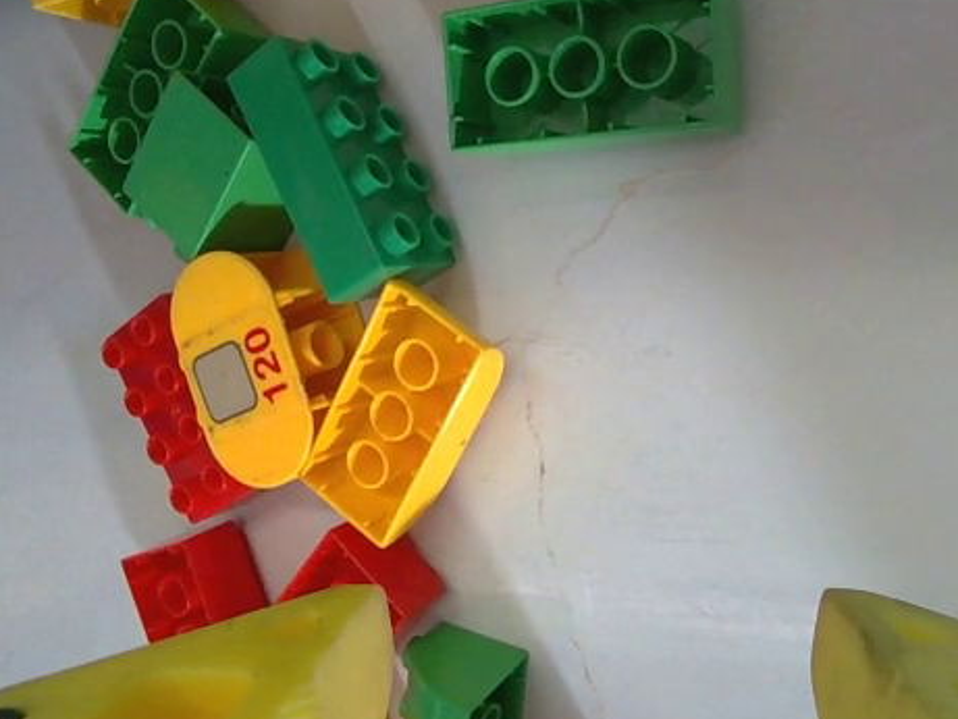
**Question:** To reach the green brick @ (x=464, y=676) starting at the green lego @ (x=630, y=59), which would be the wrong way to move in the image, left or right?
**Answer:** right

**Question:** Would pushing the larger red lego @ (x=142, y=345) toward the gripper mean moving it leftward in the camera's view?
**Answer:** no

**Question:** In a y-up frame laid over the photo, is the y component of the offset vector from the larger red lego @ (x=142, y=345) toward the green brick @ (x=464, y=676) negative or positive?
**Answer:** negative

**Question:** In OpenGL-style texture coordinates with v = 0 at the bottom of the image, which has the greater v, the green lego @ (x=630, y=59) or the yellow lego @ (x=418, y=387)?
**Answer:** the green lego

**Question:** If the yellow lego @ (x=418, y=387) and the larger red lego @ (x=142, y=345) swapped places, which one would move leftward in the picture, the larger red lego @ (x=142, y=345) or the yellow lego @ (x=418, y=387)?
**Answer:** the yellow lego

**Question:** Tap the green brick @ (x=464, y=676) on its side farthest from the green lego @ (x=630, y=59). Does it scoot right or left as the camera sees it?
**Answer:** right

